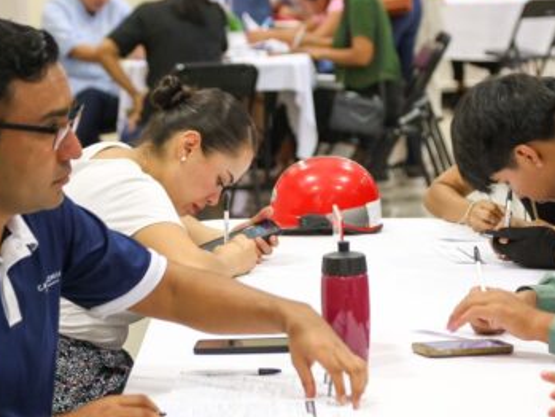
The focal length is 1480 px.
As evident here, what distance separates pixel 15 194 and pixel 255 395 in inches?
17.0

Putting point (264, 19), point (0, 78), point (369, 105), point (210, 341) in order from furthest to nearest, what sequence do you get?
point (264, 19)
point (369, 105)
point (210, 341)
point (0, 78)

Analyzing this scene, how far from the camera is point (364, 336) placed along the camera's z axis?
2267mm

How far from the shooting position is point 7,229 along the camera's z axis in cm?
211

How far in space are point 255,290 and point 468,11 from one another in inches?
326

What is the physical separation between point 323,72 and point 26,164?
6.70 meters

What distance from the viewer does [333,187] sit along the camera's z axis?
12.2 feet

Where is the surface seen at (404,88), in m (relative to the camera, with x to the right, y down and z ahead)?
(0.72, -0.68, 8.34)

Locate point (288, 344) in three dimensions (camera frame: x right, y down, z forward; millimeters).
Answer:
(17, 209, 2285)

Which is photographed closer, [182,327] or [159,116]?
[182,327]

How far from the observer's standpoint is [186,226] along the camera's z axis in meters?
3.55

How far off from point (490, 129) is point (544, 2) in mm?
7228

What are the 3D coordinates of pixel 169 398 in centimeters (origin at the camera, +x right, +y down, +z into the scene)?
(-15, 26, 208)

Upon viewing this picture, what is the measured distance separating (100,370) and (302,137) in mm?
4949

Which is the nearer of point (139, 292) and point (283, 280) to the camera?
point (139, 292)

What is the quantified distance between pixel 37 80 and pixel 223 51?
5617mm

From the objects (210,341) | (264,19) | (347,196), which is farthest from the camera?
(264,19)

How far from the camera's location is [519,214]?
361 centimetres

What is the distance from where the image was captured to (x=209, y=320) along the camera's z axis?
2359mm

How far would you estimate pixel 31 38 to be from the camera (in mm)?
2040

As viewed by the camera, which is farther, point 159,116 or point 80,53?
point 80,53

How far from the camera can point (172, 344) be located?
244cm

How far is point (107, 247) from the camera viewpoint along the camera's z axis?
2313mm
